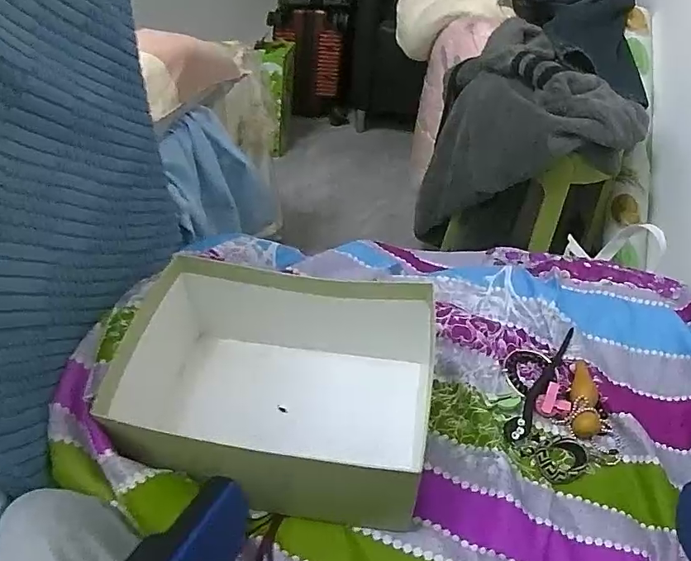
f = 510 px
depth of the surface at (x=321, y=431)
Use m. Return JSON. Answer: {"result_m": 0.441}
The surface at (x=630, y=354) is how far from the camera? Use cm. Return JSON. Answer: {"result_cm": 50.5}
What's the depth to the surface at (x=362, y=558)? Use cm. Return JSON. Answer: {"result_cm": 35.2}
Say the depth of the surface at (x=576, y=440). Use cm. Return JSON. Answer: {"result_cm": 43.1}
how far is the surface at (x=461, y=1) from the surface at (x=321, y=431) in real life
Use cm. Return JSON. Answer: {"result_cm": 113.3}
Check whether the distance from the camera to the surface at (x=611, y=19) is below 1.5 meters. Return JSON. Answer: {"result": true}
